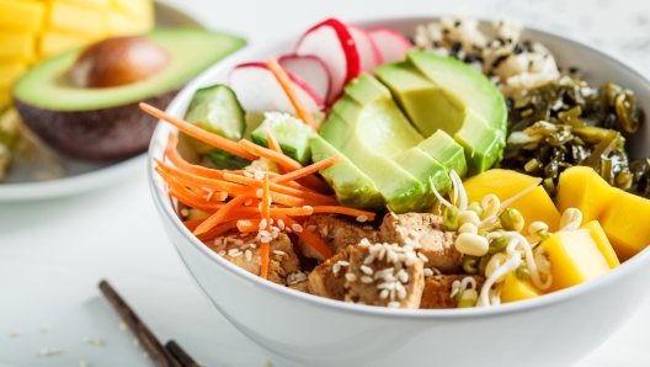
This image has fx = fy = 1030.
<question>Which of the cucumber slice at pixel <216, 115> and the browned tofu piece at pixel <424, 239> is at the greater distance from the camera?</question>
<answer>cucumber slice</answer>
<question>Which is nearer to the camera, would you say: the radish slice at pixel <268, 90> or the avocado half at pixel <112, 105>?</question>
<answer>radish slice</answer>
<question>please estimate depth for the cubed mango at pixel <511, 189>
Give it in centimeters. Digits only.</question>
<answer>35.1</answer>
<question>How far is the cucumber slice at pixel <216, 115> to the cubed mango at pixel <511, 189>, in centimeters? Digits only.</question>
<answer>11.1</answer>
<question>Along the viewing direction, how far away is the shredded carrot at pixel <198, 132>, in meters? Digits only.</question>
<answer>0.362</answer>
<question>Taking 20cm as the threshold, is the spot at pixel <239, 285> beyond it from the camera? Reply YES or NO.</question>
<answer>YES</answer>
